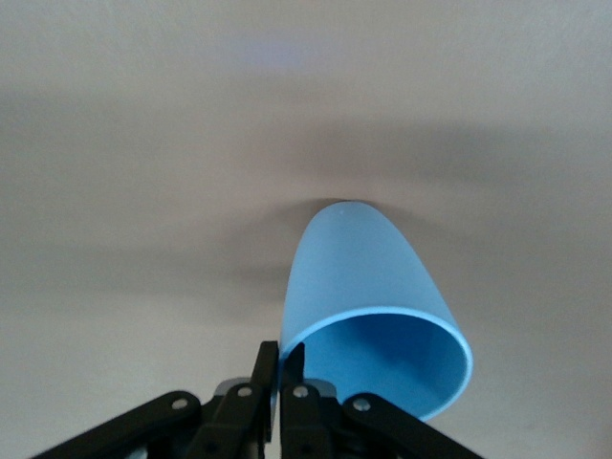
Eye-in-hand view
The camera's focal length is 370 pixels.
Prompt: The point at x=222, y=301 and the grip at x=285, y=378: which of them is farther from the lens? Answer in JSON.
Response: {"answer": "point at x=222, y=301"}

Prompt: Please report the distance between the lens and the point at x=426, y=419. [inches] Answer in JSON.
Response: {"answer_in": 5.7}

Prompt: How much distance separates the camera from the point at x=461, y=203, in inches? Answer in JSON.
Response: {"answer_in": 9.0}

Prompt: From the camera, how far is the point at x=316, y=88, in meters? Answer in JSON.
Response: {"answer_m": 0.198}

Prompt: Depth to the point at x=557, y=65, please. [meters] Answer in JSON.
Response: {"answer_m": 0.197}

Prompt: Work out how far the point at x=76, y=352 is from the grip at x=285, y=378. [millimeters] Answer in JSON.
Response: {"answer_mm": 220}

